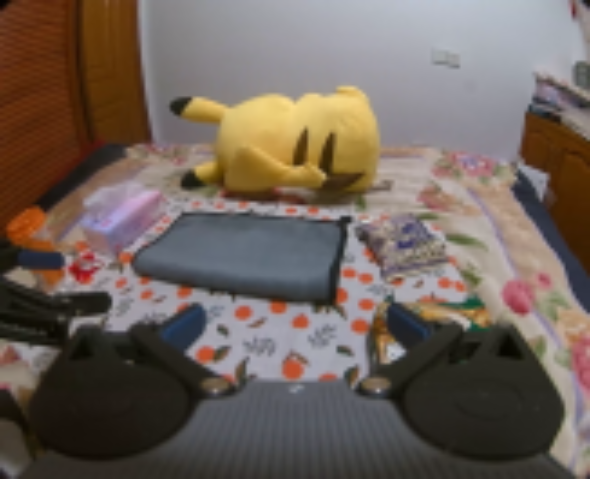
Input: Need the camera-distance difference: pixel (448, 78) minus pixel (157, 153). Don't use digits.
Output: thirty-one centimetres
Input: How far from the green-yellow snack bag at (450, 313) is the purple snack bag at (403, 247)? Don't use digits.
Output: fourteen centimetres
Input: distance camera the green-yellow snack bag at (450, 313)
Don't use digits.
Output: twenty-five centimetres
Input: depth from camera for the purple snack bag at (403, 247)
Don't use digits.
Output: thirty-seven centimetres
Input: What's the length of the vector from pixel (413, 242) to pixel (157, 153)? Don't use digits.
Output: ninety centimetres
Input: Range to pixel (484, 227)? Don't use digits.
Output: forty-eight centimetres
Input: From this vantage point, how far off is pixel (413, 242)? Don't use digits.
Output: thirty-eight centimetres
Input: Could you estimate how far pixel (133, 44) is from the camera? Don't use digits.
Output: one hundred twenty-seven centimetres
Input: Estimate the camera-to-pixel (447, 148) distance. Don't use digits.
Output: one hundred forty-two centimetres
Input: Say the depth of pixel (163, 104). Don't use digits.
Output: one hundred sixty-two centimetres
